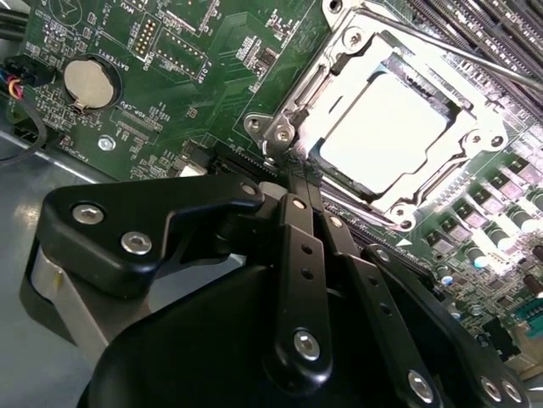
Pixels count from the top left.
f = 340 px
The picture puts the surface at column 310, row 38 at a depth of 13.1 centimeters.
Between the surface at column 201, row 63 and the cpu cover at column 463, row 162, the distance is 12.2 centimeters.
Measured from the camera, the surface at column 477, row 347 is 8.8 centimeters away.
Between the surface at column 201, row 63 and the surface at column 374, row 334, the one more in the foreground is the surface at column 374, row 334.
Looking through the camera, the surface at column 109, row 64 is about 13.8 centimeters away.
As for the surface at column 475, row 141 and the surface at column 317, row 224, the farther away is the surface at column 475, row 141.
